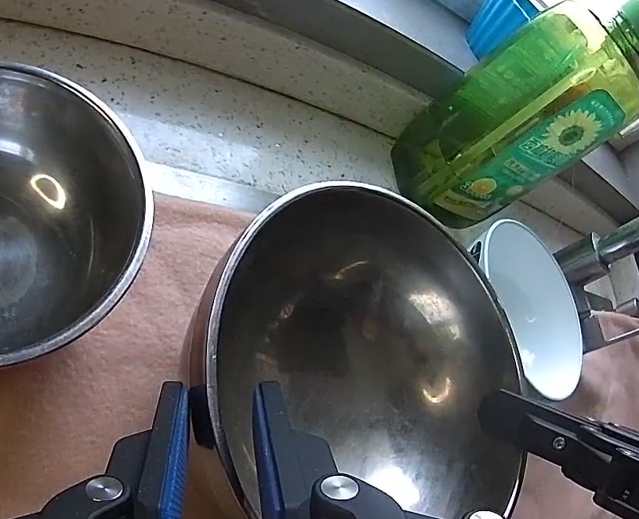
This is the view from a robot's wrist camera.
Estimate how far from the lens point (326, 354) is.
0.180 meters.
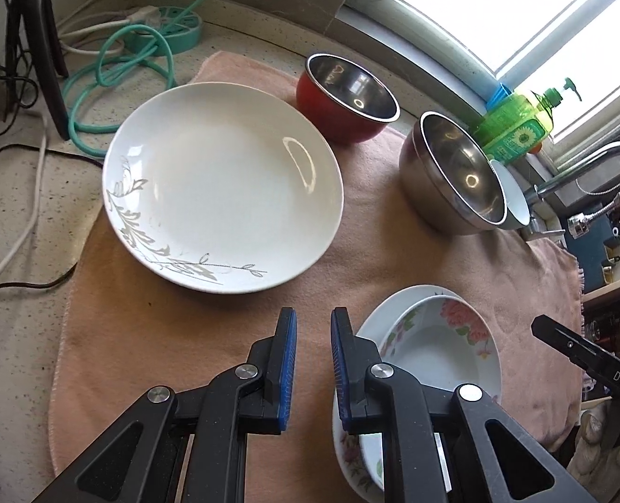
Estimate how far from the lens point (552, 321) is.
0.154 meters.
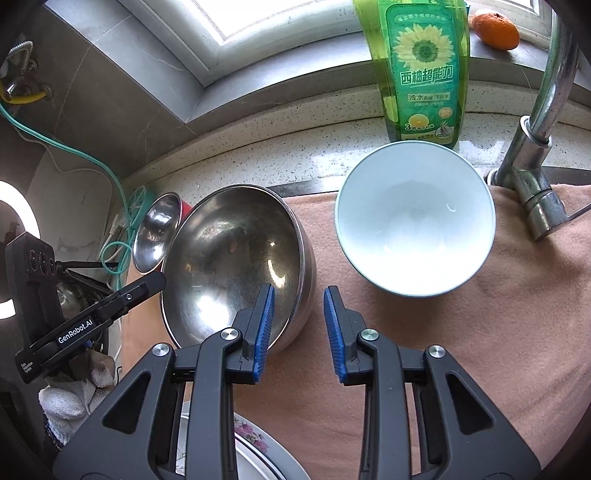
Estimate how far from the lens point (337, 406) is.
0.144 meters.
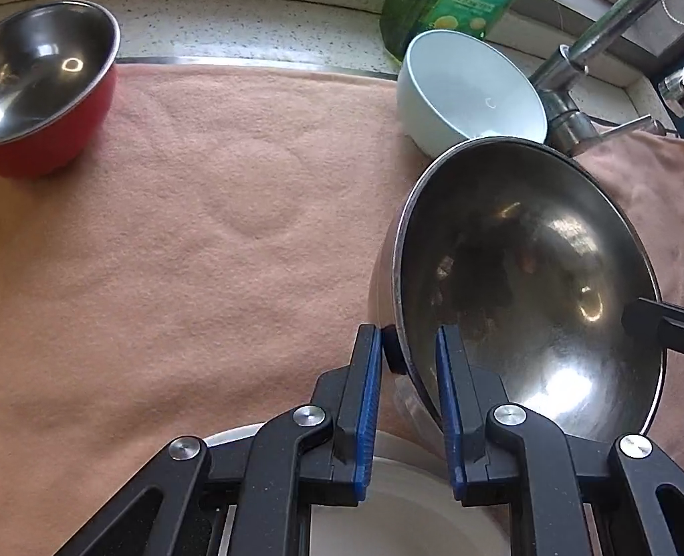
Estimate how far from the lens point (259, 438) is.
0.077 meters.
